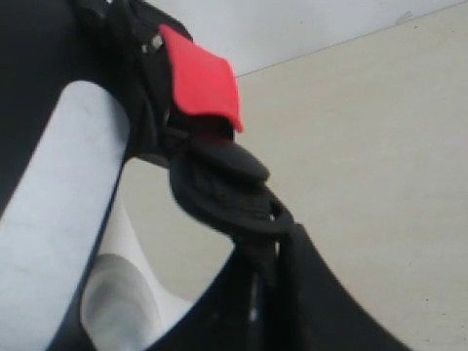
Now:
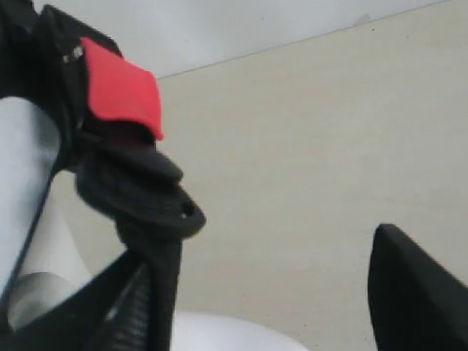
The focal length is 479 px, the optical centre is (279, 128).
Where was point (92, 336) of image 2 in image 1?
on the gripper
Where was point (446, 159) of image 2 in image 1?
[466, 139]
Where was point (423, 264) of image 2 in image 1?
on the gripper
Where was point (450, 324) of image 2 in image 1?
on the gripper
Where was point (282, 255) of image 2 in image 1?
hidden
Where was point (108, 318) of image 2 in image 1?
on the gripper
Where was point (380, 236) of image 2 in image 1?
on the gripper
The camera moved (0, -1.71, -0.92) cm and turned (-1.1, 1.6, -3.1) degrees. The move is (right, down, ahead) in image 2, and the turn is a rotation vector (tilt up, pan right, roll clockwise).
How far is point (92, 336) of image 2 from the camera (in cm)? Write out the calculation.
Same point in image 1: it moves with the camera, so can't triangulate
Estimated depth ≈ 7.0 cm
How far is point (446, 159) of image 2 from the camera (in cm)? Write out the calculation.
Same point in image 1: (466, 139)
Lens distortion: small
With the camera's turn undone = (466, 139) rotated by (1.1, -1.6, 3.1) degrees = (450, 139)
Disparity in y = 139 - 159 = -20 px
Pixels from centre = 139 - 128 = 11 px
Depth = (focal length × move down - pixels from centre × move ahead) / disparity = (479 × (-1.71) - 11 × (-0.92)) / (-20) = (-819.09 - (-10.12)) / (-20) = -808.97 / (-20) = 40.4 cm
